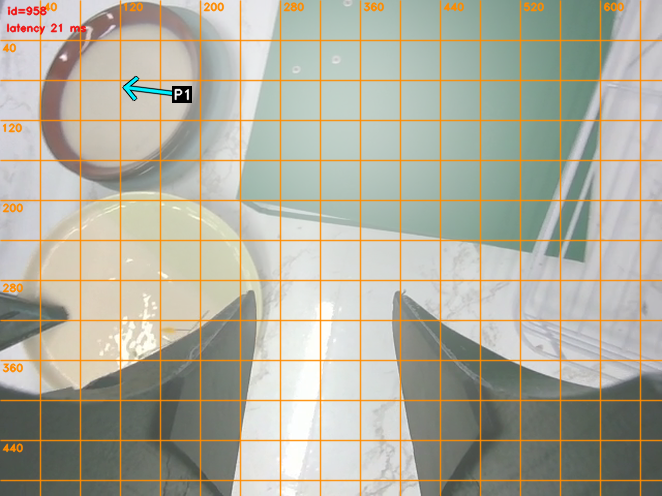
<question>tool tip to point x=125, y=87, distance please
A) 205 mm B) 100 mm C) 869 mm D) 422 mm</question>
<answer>D</answer>
